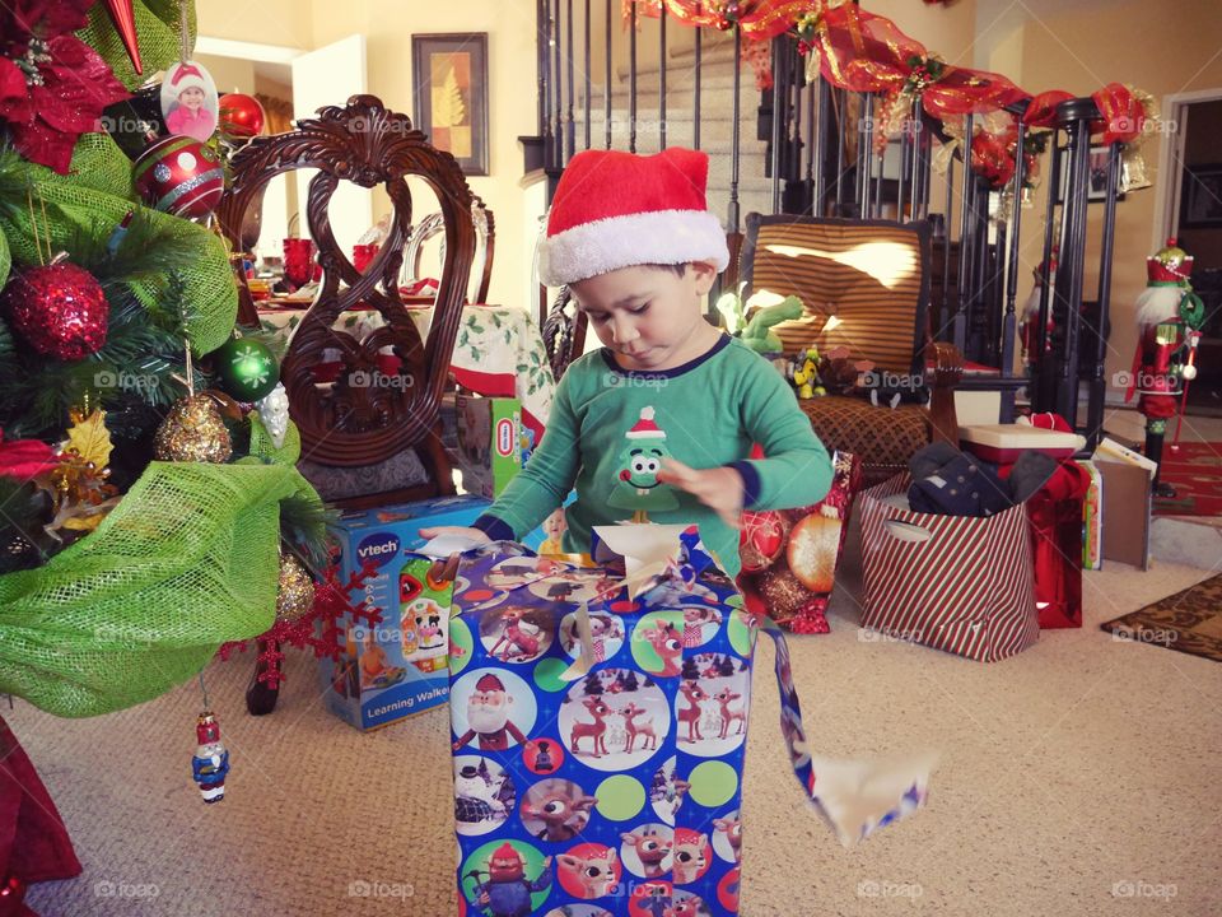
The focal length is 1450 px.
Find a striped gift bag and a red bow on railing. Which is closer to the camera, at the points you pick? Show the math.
Striped gift bag: at (947, 576), depth ≈ 316.5 cm
Red bow on railing: at (1108, 105), depth ≈ 385.1 cm
Depths: 316.5 < 385.1
Closer: striped gift bag
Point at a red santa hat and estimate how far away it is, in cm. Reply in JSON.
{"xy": [630, 215], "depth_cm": 214.1}
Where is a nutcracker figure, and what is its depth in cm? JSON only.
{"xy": [1164, 345], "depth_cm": 407.9}
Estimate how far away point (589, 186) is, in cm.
216.8
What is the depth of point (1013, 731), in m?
2.828
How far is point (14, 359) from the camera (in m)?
2.068
